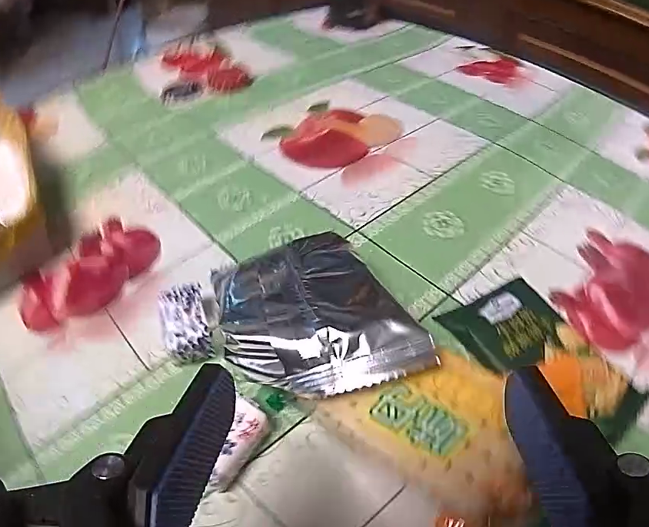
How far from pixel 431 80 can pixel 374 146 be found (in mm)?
124

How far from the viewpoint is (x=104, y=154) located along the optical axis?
0.305 meters

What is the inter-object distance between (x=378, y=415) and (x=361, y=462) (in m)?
0.031

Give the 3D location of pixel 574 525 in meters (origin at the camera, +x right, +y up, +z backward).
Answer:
(0.041, -0.045, -0.063)

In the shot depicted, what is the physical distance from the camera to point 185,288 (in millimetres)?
202

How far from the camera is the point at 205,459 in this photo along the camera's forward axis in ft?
0.301

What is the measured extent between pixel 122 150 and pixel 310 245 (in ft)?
0.609

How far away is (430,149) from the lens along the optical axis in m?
0.300

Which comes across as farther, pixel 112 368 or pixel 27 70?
pixel 27 70

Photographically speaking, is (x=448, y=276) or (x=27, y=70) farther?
(x=27, y=70)

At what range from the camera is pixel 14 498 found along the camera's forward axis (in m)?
0.065

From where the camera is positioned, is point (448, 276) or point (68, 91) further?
point (68, 91)

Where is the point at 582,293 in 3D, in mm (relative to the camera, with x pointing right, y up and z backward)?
(130, -16, -214)

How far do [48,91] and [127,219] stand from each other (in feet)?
8.196

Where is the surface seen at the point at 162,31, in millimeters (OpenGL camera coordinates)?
(-674, 924, -1676)

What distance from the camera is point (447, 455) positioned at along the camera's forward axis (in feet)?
0.433

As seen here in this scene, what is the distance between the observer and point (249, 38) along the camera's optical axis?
44.9cm

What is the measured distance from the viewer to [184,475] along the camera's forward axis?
80 millimetres

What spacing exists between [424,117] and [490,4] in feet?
2.887

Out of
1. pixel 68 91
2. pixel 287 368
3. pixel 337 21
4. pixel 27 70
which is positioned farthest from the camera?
pixel 27 70

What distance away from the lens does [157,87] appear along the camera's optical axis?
1.231 feet

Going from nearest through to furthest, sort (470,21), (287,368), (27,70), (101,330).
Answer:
1. (287,368)
2. (101,330)
3. (470,21)
4. (27,70)

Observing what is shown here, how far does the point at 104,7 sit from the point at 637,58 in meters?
3.683
